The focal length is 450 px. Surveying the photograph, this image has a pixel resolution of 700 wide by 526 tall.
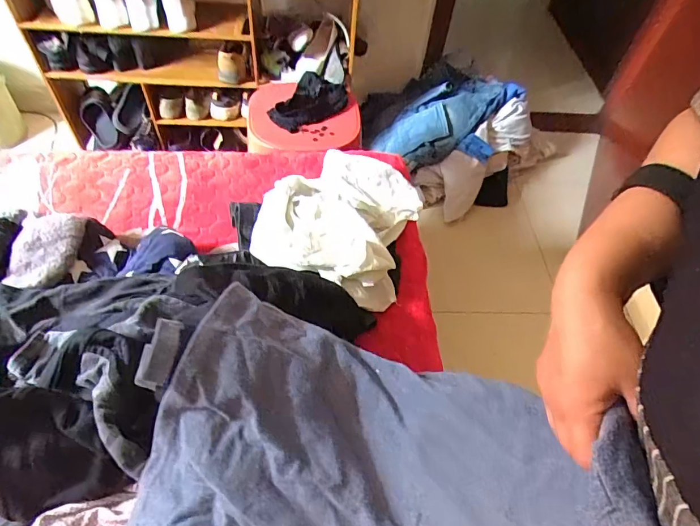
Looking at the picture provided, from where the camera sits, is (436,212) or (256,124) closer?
(256,124)

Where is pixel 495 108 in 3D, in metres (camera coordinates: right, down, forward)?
(0.539, -0.572, 1.661)

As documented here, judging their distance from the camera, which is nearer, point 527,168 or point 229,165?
point 229,165

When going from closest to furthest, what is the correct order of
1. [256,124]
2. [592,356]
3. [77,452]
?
[592,356]
[77,452]
[256,124]

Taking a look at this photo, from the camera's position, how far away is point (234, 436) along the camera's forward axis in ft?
1.337

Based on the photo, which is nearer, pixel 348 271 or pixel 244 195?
pixel 348 271

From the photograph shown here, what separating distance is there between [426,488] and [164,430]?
0.247 metres

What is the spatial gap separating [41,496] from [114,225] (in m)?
0.533

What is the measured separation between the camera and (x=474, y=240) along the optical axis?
5.230 feet

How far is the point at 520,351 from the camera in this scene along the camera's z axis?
1.427 m

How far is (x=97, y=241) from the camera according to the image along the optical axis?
30.89 inches

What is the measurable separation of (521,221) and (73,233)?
1.446 metres

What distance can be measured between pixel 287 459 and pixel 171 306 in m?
0.285

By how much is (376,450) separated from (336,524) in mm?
74

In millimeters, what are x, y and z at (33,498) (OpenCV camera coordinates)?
(-338, 252, 479)

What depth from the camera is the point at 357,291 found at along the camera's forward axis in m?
0.760

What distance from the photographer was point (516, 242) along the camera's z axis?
1.636 m

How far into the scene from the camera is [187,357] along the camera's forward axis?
15.76 inches

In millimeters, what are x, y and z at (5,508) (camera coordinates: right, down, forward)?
(-364, 259, 473)

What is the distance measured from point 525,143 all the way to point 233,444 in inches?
64.43

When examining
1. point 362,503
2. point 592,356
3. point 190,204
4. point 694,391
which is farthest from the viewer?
point 190,204

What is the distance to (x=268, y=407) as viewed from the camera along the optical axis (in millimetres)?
410

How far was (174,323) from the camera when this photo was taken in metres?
0.411
